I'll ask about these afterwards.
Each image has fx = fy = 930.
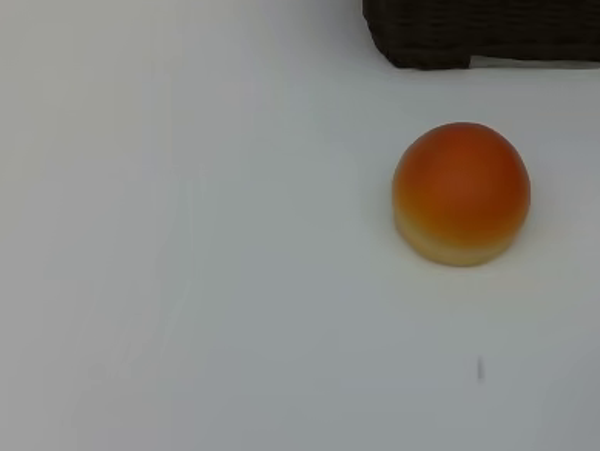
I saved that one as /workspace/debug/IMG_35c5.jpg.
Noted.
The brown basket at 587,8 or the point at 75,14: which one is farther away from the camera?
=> the point at 75,14
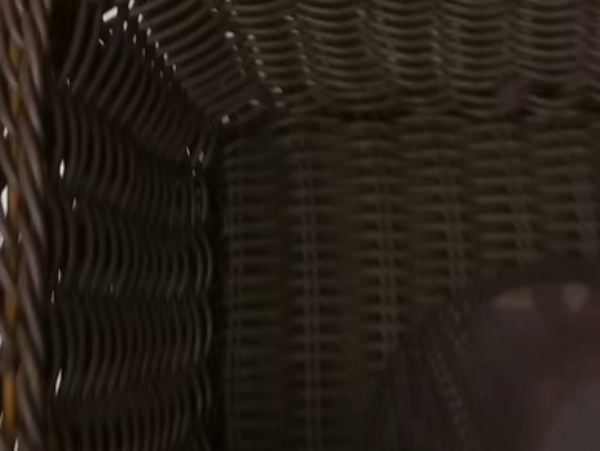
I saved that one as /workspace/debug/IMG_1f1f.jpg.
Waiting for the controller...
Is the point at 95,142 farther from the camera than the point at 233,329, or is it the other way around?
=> the point at 233,329
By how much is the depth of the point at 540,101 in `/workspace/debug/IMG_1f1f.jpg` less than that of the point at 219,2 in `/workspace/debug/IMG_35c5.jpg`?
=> 28.0cm
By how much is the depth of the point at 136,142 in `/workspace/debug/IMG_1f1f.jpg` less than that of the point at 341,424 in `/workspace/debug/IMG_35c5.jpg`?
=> 13.2cm
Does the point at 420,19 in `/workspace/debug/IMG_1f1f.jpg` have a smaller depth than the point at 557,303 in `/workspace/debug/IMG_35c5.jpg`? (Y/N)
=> Y
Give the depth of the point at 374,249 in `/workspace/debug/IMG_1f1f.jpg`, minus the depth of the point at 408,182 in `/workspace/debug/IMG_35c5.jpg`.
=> -14.0cm
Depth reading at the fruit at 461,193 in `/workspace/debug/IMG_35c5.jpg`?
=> 42.2cm
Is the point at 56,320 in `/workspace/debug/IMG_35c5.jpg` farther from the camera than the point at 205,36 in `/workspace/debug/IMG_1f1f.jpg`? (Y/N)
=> Y
